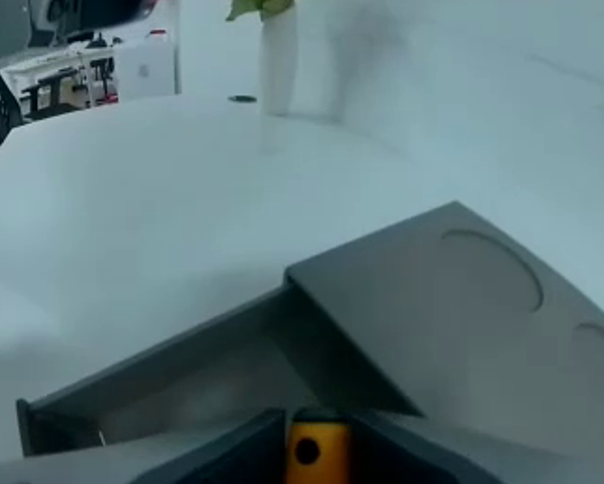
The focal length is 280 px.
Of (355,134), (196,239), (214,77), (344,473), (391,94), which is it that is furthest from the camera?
(214,77)

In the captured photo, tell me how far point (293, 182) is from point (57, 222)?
0.822 ft

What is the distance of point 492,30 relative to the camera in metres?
0.277

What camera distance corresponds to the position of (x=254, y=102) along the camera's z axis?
584mm

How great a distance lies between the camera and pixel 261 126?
0.458 metres

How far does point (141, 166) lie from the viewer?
0.325 meters

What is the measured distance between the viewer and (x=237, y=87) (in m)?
0.805

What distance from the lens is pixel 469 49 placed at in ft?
1.018

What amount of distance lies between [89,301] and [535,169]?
47.6cm

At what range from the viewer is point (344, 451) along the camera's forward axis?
3.23 inches

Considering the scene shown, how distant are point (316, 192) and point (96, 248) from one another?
0.221 meters

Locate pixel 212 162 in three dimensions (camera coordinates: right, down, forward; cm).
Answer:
(-11.1, -10.0, 34.4)

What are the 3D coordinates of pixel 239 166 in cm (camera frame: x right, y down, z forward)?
(-7.7, -9.3, 34.2)

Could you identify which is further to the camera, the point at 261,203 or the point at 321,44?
the point at 321,44

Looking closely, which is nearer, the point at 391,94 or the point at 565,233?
the point at 565,233

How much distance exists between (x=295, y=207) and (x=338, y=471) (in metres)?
0.237

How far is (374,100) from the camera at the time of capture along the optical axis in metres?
0.462

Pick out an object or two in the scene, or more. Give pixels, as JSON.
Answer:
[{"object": "grey container", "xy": [514, 331]}]
